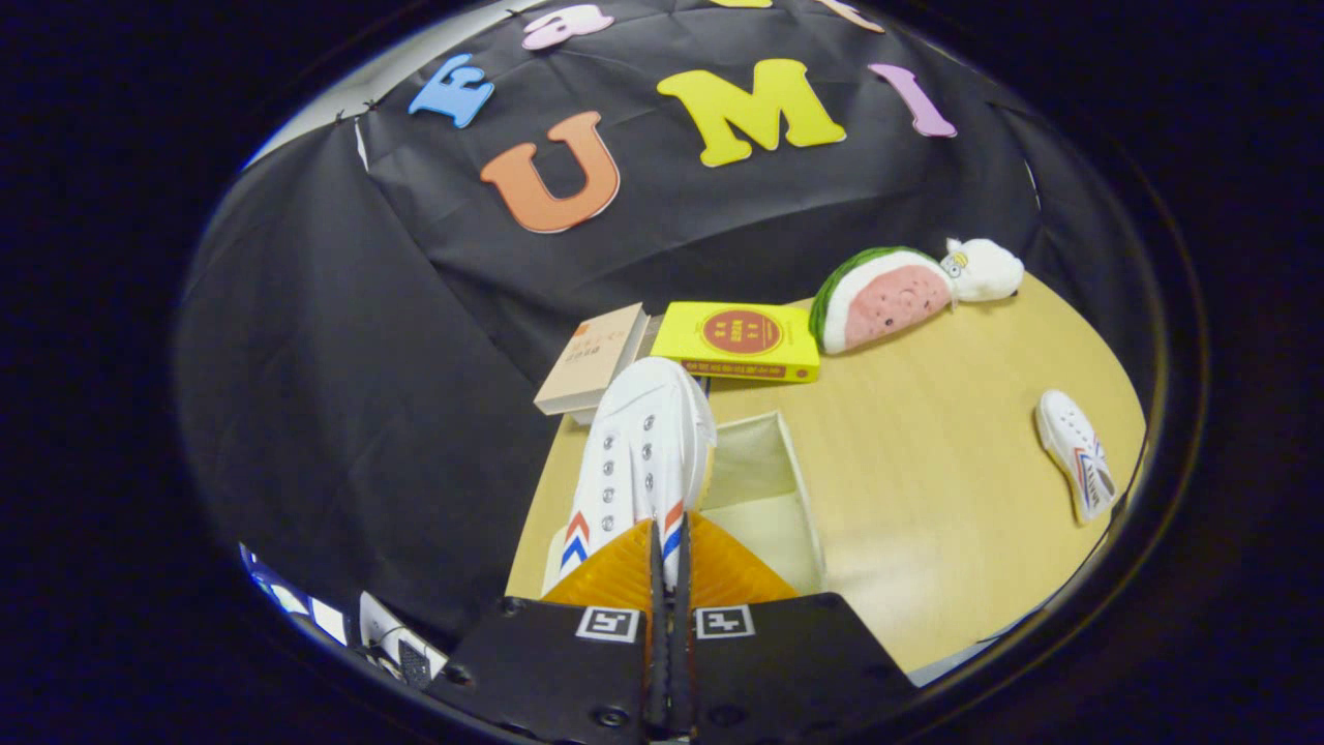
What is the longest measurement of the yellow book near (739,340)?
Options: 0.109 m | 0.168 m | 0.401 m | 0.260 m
0.260 m
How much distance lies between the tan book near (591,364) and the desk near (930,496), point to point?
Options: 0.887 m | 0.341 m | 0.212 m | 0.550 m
0.550 m
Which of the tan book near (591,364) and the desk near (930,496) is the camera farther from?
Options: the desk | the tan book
the tan book
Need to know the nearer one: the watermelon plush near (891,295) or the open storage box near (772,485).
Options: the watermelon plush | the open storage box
the open storage box
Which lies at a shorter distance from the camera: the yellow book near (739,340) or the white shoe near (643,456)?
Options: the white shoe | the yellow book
the white shoe
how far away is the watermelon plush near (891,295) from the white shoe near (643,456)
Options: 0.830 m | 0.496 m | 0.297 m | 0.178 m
0.496 m
